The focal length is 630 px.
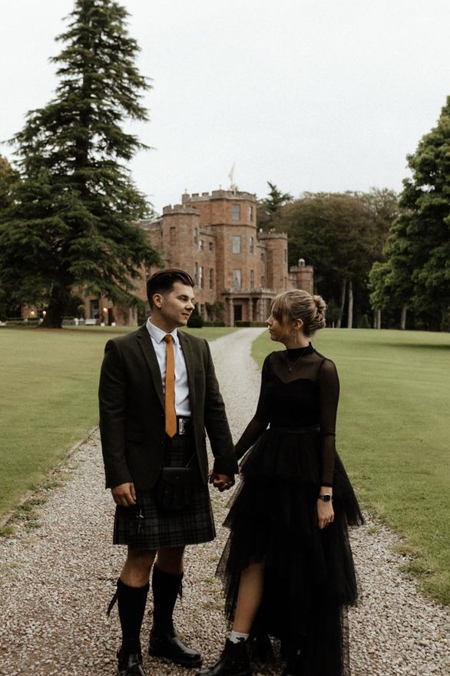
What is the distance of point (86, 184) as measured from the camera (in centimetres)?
3531

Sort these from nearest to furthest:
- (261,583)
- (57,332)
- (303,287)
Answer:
(261,583) → (57,332) → (303,287)

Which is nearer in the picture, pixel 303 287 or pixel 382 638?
pixel 382 638

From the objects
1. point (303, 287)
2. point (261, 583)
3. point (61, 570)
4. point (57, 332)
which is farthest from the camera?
point (303, 287)

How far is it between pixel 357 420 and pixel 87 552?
22.0 ft

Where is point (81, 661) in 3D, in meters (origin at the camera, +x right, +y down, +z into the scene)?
(-0.76, 1.70, 3.31)

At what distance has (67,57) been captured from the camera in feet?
115

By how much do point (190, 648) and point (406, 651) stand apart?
1185 millimetres

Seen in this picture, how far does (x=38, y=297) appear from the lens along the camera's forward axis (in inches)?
1307

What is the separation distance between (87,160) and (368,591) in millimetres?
35270

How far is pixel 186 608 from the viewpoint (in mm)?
3989

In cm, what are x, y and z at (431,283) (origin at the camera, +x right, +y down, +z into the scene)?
(957, -252, 2945)

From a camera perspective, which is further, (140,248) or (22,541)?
(140,248)

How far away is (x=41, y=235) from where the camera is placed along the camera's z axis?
3336 cm

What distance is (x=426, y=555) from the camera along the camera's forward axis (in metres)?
4.93

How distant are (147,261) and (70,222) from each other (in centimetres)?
472

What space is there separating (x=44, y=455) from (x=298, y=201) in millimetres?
68705

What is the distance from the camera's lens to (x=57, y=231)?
3369cm

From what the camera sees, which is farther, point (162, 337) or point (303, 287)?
point (303, 287)

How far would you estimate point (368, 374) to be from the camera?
18.2 meters

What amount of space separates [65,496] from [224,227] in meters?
56.2

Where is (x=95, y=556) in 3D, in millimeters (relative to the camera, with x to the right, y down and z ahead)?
(-994, 1680, 4841)

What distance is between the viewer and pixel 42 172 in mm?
34143
